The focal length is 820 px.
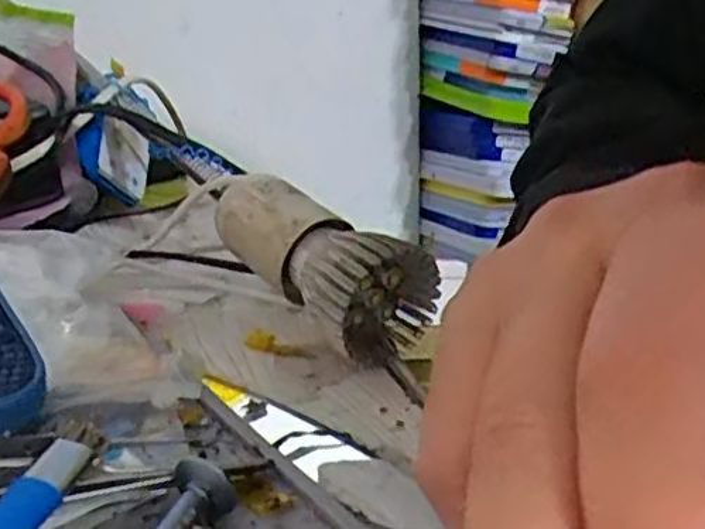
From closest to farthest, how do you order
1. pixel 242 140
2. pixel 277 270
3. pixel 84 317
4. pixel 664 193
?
pixel 664 193 < pixel 84 317 < pixel 277 270 < pixel 242 140

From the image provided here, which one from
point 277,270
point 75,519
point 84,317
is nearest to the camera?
point 75,519

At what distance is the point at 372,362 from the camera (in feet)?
0.951

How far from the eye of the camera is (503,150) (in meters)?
0.955

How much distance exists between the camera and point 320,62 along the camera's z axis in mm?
982

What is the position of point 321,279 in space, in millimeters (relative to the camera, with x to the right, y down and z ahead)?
(-11, 5, 280)

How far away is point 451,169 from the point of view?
104.9cm

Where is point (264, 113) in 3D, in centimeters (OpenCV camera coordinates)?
(-9.7, -16.7, 91.0)

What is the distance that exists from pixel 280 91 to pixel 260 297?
628 mm

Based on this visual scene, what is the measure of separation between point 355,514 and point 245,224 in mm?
133

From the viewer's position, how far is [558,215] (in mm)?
161

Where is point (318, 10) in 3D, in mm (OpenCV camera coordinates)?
(-40, -300, 969)

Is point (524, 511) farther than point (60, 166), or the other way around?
point (60, 166)

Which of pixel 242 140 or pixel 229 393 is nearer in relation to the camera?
pixel 229 393

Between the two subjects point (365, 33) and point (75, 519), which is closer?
point (75, 519)

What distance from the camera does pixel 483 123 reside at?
0.945 metres

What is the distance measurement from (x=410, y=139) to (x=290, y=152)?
175 mm

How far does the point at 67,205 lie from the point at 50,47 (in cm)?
8.2

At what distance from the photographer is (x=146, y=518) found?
0.213 meters

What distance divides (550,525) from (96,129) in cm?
34.8

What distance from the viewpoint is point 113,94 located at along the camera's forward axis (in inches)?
15.98

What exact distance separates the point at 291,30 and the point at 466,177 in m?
0.280

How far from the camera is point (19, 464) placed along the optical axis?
0.210 meters
